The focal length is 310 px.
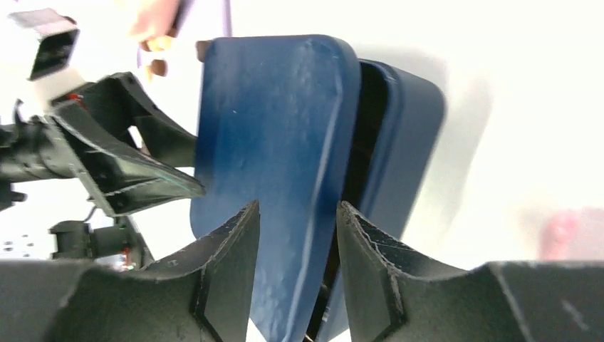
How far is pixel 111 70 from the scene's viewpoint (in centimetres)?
72.1

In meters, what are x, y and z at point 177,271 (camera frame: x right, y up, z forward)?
(-0.026, -0.021, 0.066)

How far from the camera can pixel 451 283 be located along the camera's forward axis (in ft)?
0.136

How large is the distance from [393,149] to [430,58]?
75mm

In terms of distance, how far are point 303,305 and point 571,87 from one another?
173mm

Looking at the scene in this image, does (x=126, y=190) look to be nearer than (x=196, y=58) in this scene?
Yes

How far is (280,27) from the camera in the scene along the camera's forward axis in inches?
11.33

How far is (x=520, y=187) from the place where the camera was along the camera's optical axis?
159mm

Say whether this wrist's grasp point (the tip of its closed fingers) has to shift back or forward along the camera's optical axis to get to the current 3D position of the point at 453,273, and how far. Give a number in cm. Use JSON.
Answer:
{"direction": "back", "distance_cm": 8.6}

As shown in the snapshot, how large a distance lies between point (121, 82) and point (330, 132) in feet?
0.761

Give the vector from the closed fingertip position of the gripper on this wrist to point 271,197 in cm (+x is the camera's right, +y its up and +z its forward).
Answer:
(-1.6, 0.1, 4.2)

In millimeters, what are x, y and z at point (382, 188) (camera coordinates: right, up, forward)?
(44, -9, 163)

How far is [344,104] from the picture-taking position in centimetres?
13.9

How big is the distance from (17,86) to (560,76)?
34.4 centimetres

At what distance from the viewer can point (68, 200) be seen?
2.755 ft

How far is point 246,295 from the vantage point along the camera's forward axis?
0.106m

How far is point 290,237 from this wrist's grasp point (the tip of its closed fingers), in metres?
0.032

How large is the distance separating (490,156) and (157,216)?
0.535 m

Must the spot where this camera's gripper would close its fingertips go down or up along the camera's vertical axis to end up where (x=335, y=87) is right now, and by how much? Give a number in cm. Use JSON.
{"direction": "up", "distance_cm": 5.6}

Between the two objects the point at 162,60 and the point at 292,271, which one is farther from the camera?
the point at 162,60

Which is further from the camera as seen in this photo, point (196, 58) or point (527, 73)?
point (196, 58)

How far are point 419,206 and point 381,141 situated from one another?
69 millimetres

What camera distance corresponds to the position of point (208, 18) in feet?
1.251

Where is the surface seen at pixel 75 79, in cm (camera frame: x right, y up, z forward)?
(-19.3, 8.0, 26.2)

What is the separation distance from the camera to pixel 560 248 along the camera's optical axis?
0.148 meters

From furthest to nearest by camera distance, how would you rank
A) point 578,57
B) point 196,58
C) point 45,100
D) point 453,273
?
point 196,58 > point 45,100 > point 578,57 > point 453,273

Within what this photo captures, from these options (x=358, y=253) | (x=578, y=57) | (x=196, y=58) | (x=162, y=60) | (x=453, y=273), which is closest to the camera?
(x=453, y=273)
